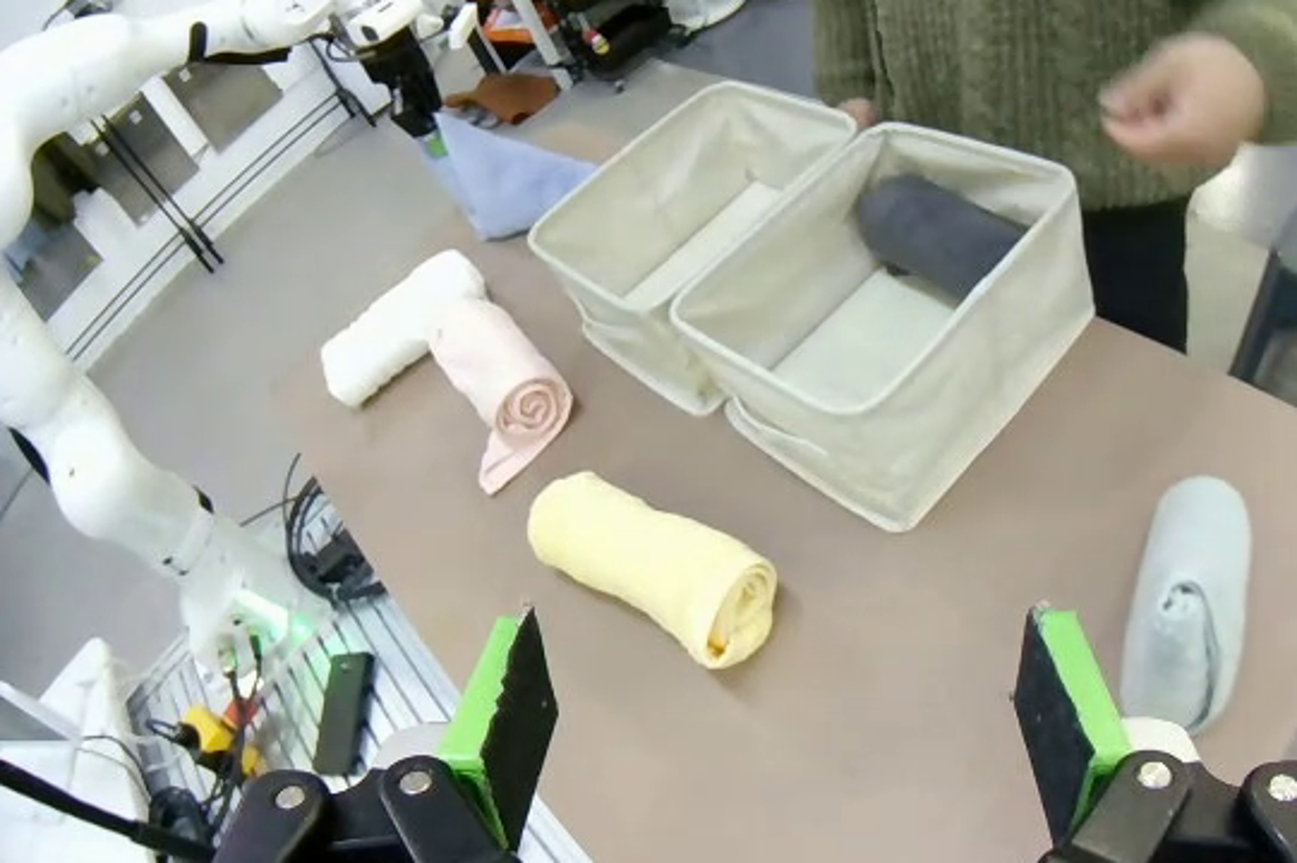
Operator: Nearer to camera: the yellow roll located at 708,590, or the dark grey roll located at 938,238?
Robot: yellow roll
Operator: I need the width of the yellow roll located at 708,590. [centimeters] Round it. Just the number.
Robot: 8
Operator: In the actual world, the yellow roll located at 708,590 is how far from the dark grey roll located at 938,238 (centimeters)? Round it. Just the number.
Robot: 35
